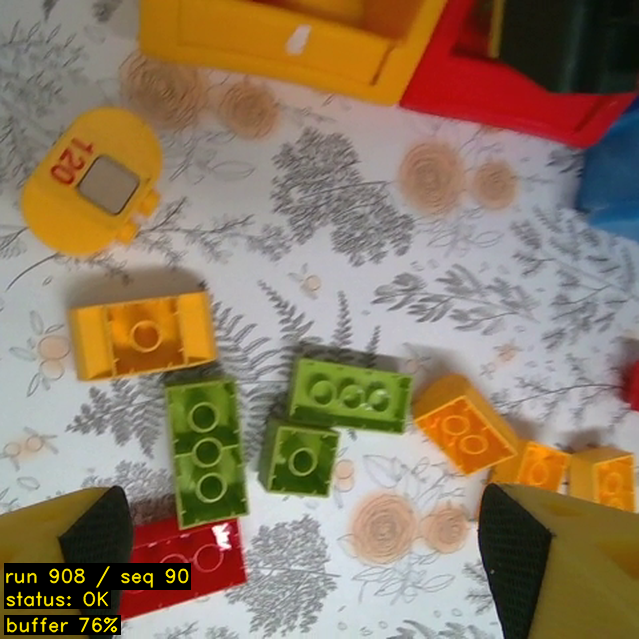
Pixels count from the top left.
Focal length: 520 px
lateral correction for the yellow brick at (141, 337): left
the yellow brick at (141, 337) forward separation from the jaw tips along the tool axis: 128 mm
